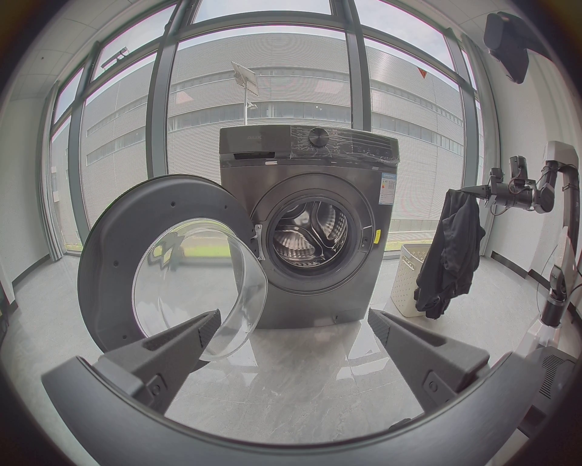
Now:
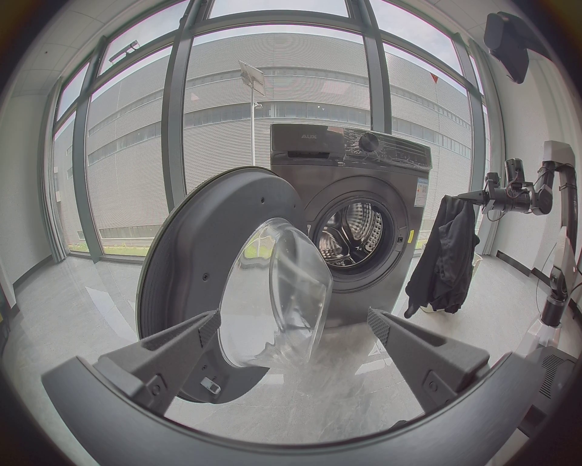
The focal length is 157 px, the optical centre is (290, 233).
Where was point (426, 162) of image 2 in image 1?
[392, 155]
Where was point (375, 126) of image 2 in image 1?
[355, 123]
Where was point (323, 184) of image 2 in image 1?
[271, 183]
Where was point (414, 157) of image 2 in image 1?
[376, 150]
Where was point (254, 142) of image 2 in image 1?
hidden
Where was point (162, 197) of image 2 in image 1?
hidden
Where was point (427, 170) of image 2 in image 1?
[394, 165]
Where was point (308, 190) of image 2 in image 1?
[256, 191]
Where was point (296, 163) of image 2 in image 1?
[243, 165]
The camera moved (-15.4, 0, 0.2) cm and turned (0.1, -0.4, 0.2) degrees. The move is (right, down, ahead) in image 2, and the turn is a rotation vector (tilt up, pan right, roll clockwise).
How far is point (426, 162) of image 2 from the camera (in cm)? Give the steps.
Same point in image 1: (392, 155)
Lens distortion: too large to triangulate
Estimated depth: about 43.2 cm
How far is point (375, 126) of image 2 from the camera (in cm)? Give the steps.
Same point in image 1: (355, 123)
Lens distortion: too large to triangulate
Estimated depth: about 91.0 cm
